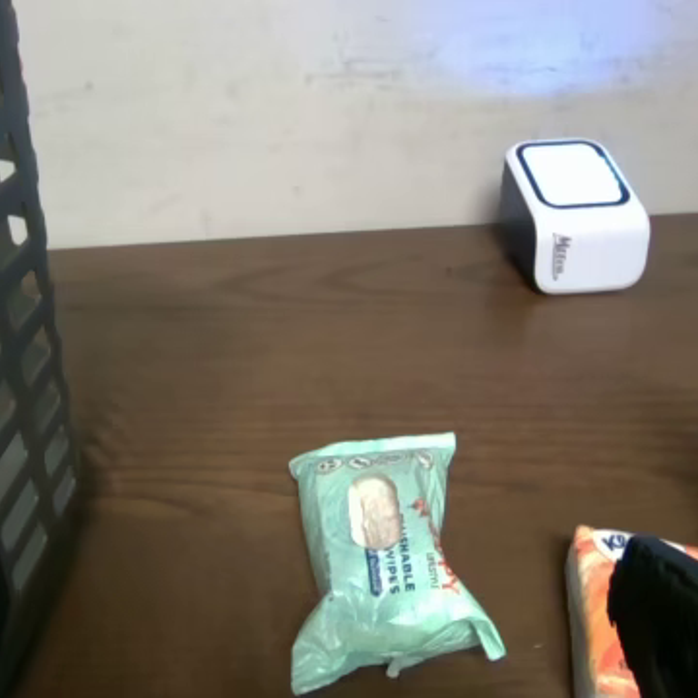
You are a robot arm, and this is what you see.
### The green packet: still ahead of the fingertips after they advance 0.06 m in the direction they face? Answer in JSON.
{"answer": true}

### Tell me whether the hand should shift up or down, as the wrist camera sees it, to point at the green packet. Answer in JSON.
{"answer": "down"}

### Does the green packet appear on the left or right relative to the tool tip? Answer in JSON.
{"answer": "right"}

